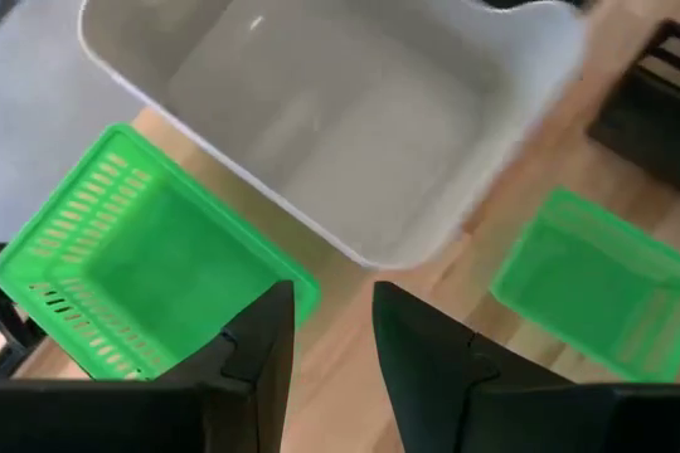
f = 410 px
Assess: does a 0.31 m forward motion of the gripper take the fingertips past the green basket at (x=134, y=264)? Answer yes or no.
Yes
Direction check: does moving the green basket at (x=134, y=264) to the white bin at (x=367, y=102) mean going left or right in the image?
right
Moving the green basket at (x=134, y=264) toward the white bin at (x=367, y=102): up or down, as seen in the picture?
up
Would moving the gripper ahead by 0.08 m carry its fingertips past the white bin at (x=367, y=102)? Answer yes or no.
No
